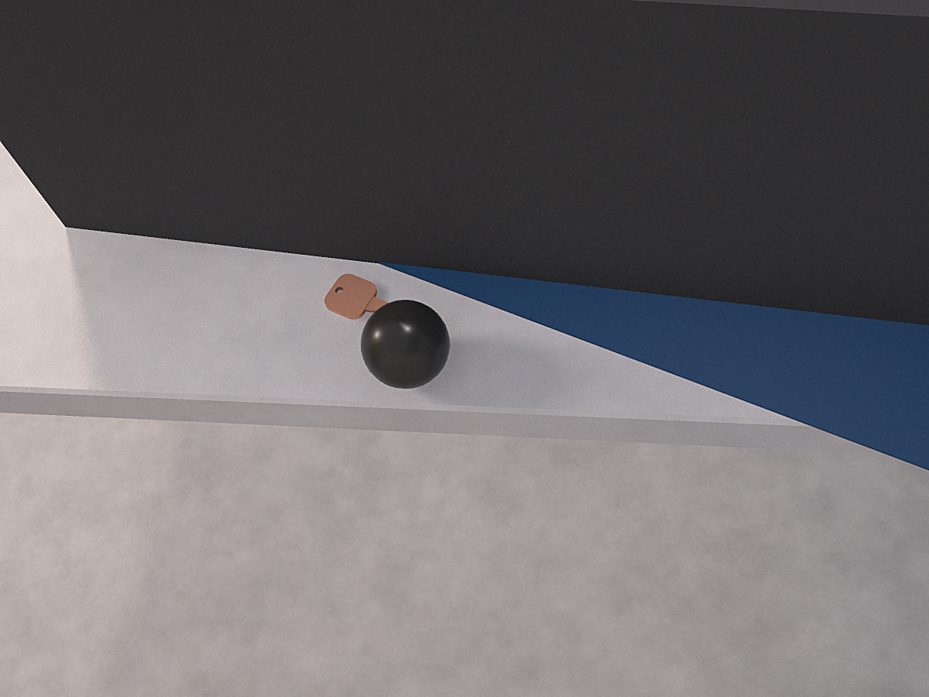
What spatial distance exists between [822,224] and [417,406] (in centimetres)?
18.8

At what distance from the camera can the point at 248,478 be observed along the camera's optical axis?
1170mm

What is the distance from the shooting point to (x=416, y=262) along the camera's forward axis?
1.561 ft

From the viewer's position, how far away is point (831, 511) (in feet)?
3.510

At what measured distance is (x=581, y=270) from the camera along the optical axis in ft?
1.481

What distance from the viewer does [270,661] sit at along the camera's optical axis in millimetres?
1056

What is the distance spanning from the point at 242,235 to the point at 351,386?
0.334ft

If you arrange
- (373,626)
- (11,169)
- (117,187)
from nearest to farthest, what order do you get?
(117,187), (11,169), (373,626)

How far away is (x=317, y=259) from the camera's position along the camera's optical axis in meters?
0.489

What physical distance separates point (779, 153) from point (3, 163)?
1.383ft

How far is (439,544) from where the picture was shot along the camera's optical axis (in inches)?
43.34

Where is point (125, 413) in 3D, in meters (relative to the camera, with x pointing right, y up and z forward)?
(-0.167, -0.032, 0.480)

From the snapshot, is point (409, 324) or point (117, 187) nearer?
point (409, 324)

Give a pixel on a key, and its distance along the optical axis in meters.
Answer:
(353, 297), 0.471 meters

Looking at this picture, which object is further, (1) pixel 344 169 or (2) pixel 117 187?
(2) pixel 117 187

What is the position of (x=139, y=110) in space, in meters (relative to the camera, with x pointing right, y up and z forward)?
(-0.139, 0.102, 0.418)

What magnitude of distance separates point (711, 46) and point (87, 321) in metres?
0.327

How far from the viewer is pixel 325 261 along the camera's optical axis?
48.8 cm
